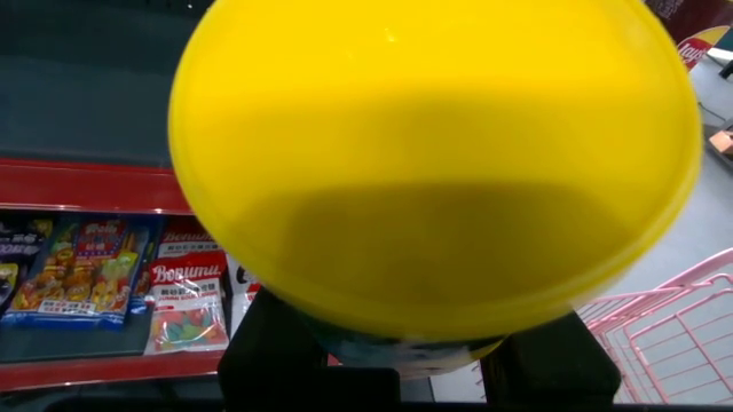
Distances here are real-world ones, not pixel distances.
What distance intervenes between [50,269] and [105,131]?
0.451m

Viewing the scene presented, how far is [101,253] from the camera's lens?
0.652 meters

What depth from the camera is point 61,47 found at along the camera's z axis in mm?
396

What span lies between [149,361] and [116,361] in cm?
4.8

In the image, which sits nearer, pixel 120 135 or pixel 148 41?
pixel 120 135

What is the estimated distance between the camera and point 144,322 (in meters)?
0.622

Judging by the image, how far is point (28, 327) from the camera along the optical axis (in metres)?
0.579

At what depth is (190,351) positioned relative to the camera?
610 millimetres

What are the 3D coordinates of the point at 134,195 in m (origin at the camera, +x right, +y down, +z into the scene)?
(-0.185, -0.009, 0.300)

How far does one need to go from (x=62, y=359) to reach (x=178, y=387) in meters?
0.176

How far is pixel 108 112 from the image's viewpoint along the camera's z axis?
0.340 m

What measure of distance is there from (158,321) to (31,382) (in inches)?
7.34

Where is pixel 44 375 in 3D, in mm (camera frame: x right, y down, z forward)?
(-486, 260, 566)

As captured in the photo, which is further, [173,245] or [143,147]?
[173,245]

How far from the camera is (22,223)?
2.209 ft

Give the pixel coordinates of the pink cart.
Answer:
(676, 321)

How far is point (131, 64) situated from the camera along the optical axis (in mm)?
402

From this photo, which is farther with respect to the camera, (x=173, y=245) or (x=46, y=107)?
(x=173, y=245)
